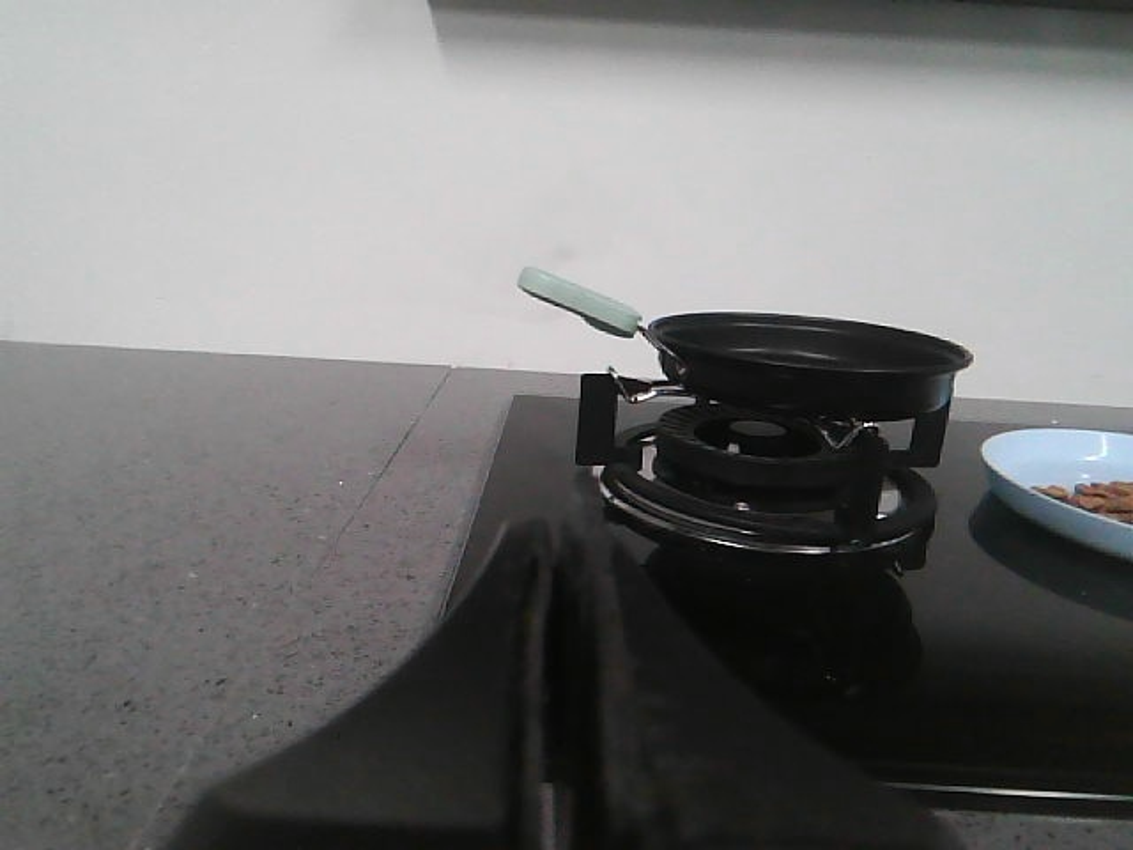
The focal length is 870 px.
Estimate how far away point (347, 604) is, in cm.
34.7
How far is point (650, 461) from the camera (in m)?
0.475
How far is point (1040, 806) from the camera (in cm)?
25.1
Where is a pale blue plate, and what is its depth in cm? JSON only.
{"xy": [1029, 459], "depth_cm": 50.5}
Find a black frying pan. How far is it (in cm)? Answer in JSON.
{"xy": [765, 362], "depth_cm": 38.6}
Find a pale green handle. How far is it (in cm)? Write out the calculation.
Location: (608, 314)
Opposite edges: (520, 274), (638, 328)
Span in pixels = sqrt((638 - 520)^2 + (328 - 274)^2) = 130 px
Real span: about 6.5 cm
Distance from the camera = focal length * real span / span in pixels = 870 * 6.5 / 130 = 43.5 cm
